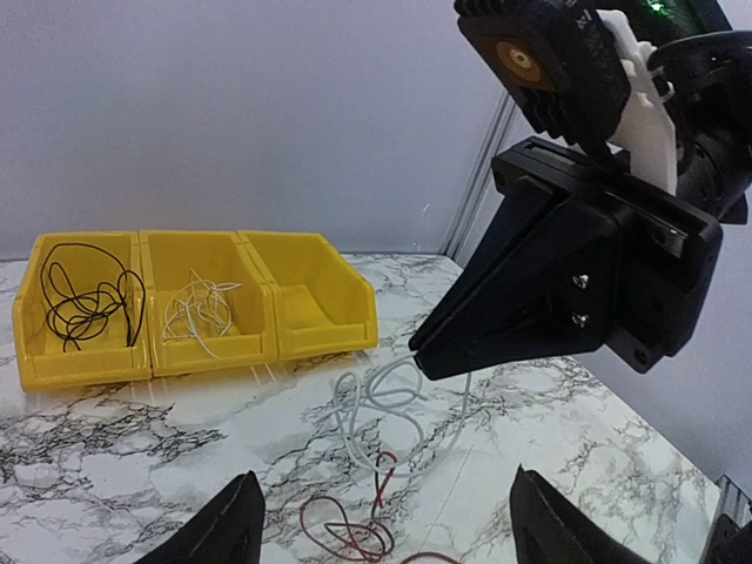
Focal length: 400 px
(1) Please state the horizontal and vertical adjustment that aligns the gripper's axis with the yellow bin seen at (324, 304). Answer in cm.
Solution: 7.7 centimeters left / 14.2 centimeters down
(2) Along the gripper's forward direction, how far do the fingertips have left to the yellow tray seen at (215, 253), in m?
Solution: ~0.362 meters
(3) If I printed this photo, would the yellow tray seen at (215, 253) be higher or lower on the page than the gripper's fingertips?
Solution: higher
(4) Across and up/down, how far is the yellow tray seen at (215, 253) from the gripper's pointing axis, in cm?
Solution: 20.3 centimeters left / 5.9 centimeters down
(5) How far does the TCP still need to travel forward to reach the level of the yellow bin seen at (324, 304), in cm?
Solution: ~39.2 centimeters
